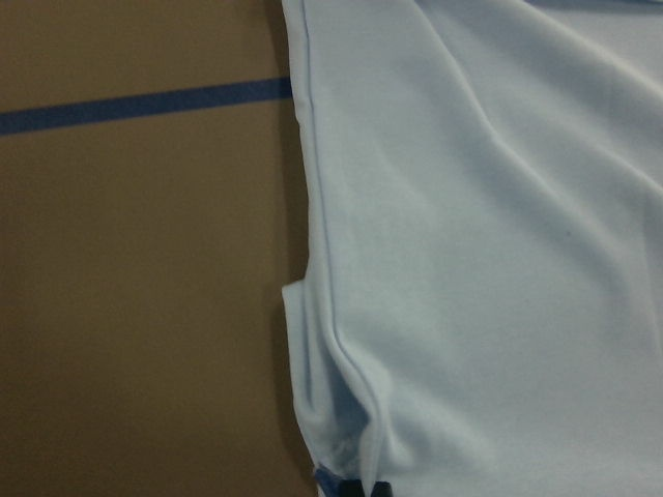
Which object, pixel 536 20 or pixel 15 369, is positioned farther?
pixel 536 20

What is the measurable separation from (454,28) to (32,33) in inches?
7.31

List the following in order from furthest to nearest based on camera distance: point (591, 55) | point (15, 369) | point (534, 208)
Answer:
point (591, 55) > point (534, 208) > point (15, 369)

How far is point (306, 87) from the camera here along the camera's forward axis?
207 mm

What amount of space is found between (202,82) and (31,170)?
7.7 cm

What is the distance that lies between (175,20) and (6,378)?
16.0 centimetres

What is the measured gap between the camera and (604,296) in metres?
0.199

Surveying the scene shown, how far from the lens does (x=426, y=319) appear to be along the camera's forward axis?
0.618ft

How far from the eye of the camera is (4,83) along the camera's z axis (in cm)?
19.7

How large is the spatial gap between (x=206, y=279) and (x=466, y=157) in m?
0.119

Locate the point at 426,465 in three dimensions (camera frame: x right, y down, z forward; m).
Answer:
(0.034, 0.077, 0.174)

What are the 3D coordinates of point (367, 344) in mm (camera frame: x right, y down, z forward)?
(13, 35, 182)

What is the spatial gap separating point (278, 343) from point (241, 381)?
0.019 m

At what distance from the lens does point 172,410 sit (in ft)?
0.566

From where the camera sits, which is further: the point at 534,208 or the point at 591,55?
the point at 591,55

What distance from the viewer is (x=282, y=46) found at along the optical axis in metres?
0.214

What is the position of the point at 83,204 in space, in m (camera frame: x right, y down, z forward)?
(-0.097, -0.018, 0.188)

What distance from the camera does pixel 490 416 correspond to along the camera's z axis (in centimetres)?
18.2

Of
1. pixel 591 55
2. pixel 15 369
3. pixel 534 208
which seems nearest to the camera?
pixel 15 369

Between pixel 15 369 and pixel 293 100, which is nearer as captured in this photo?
pixel 15 369

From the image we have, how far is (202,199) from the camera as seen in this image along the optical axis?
193 mm

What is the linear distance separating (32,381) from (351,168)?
0.471ft

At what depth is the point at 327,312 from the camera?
180 mm
